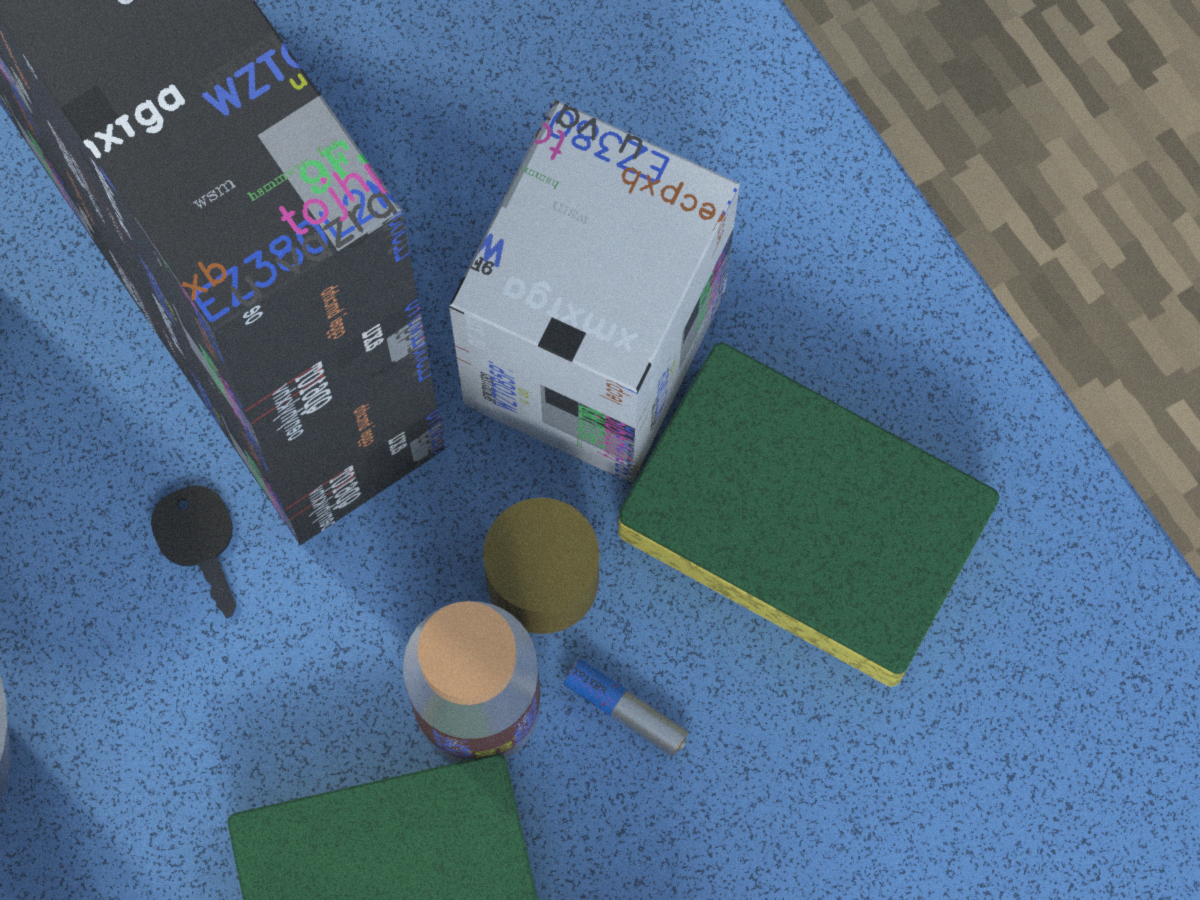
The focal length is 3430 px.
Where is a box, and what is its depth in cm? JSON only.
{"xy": [593, 290], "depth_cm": 105.2}
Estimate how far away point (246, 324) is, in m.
0.907
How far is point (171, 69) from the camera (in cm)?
91.1
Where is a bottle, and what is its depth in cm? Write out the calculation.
Pixel: (473, 681)
Edge pixels: (405, 685), (538, 676)
Span in the image = √((538 − 405)² + (685 − 676)²) = 133 px
Physical span ≈ 4.2 cm
Depth = focal length × physical span ÷ span in the image = 3430 × 4.2 ÷ 133 = 108.3 cm
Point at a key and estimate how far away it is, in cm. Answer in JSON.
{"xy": [196, 537], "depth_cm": 116.1}
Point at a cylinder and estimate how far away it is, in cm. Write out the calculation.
Pixel: (542, 564)
Edge pixels: (484, 566), (598, 566)
Span in the image = 598 − 484 = 114 px
Physical span ≈ 3.7 cm
Depth = focal length × physical span ÷ span in the image = 3430 × 3.7 ÷ 114 = 111.3 cm
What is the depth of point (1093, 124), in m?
2.080
